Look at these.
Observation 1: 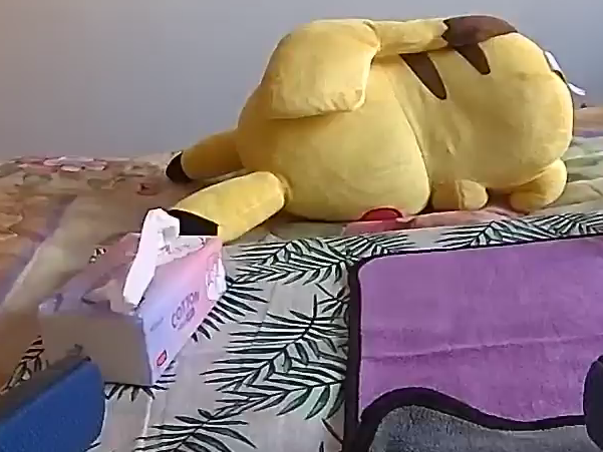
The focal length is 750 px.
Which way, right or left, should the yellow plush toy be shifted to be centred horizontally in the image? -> Left
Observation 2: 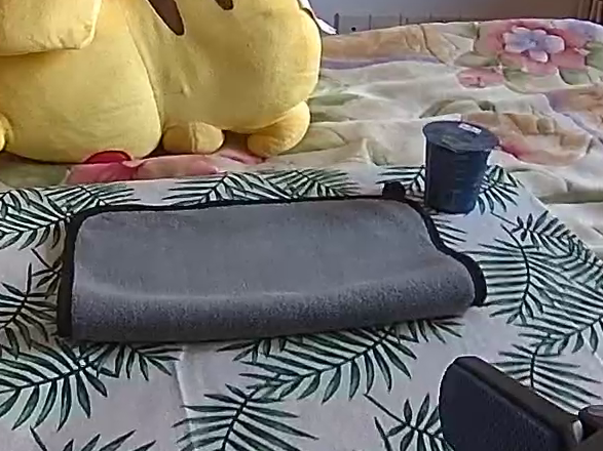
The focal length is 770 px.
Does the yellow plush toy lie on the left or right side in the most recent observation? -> Left
